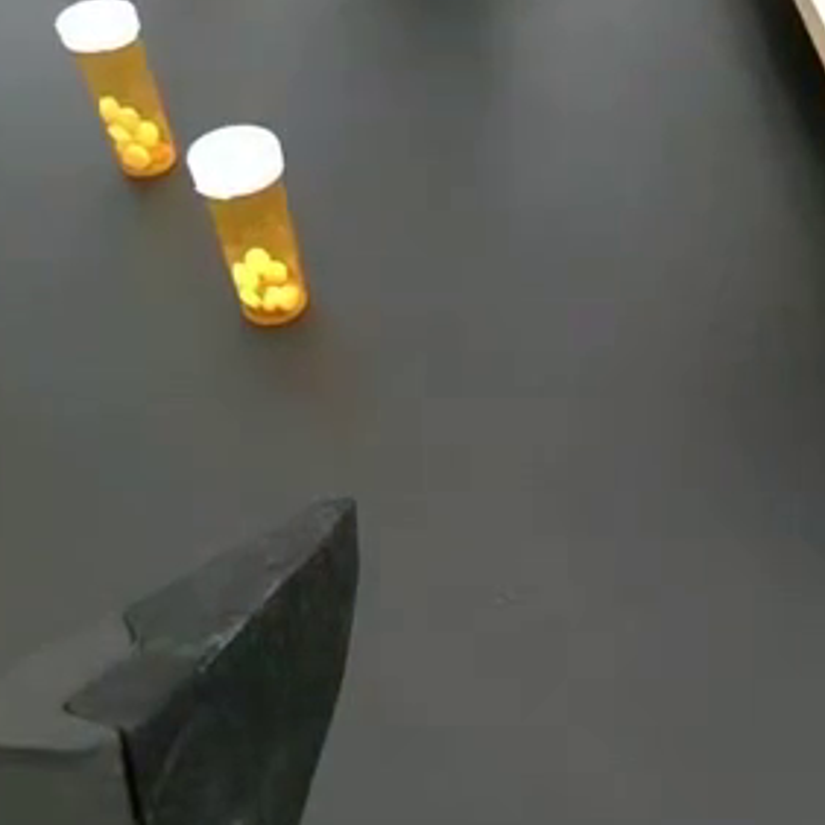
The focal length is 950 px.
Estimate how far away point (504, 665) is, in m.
0.236
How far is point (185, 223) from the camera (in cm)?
34.9
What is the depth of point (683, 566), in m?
0.255
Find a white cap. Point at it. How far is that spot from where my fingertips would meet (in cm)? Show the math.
Where the fingertips would meet: at (616, 526), depth ~ 10.9 cm
White cap: at (238, 162), depth ~ 27.6 cm
Forward = object depth - fingertip depth = 27.6 - 10.9 = 16.7 cm
Right of the fingertips ~ -9.4 cm
Down from the fingertips ~ -7.8 cm
Straight-line distance = sqrt(forward**2 + right**2 + down**2) = sqrt(16.7**2 + (-9.4)**2 + (-7.8)**2) = 20.7 cm
